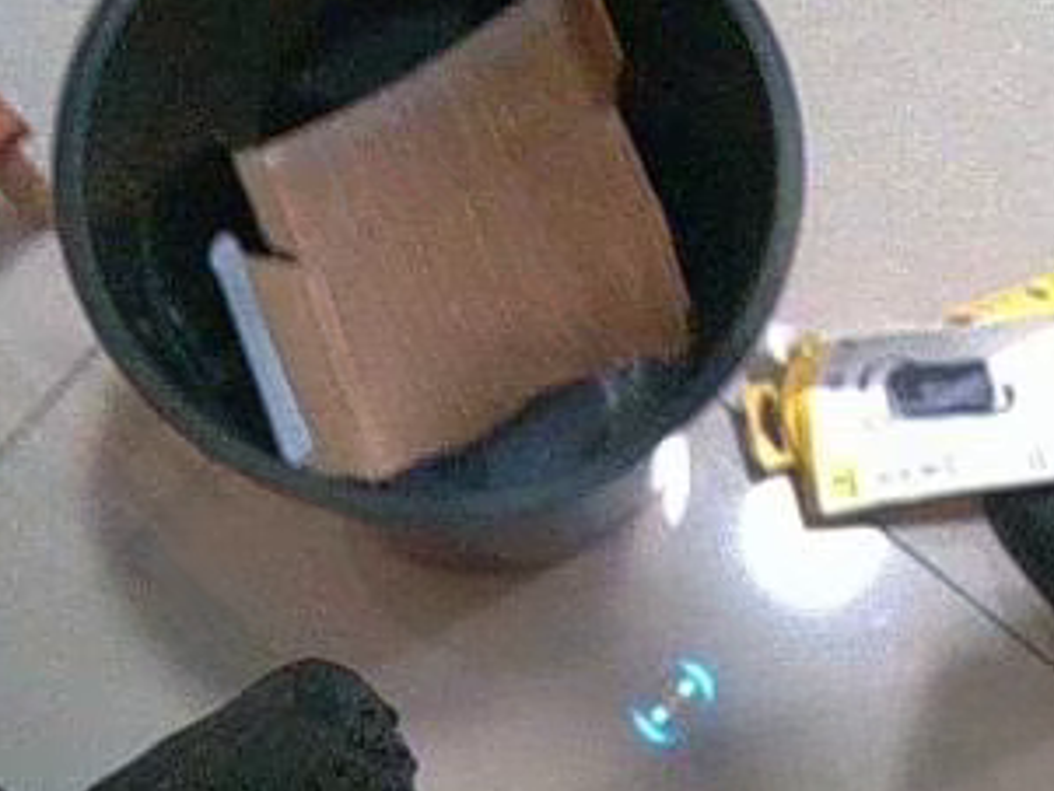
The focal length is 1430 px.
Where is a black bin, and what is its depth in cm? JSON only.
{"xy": [253, 40], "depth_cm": 55.4}
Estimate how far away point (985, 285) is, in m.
0.710
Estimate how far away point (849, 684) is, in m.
0.692
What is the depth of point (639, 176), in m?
0.565
